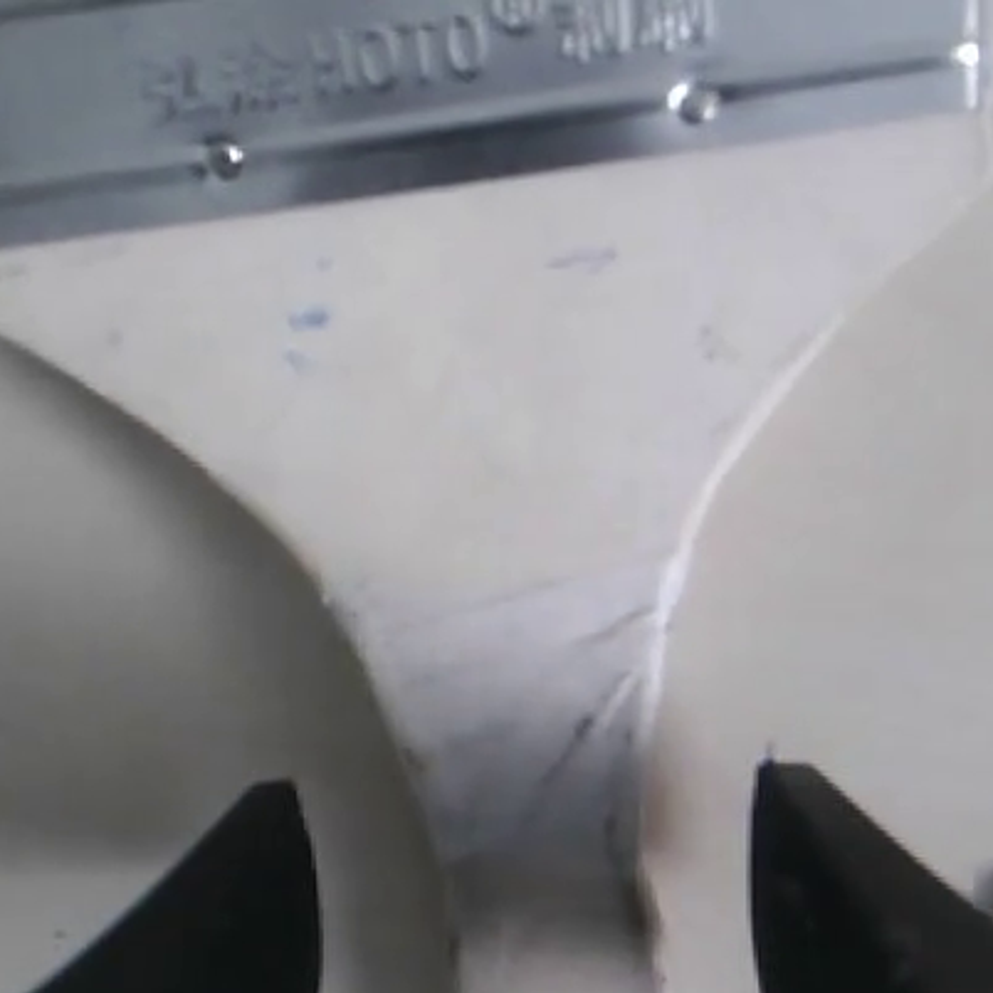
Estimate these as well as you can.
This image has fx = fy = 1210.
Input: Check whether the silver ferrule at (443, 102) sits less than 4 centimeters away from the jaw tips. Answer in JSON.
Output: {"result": false}
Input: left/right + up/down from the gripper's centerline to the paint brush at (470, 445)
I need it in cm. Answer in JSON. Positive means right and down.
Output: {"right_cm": -0.6, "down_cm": -4.0}
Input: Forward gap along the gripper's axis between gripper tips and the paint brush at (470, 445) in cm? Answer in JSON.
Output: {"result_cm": 0.7}
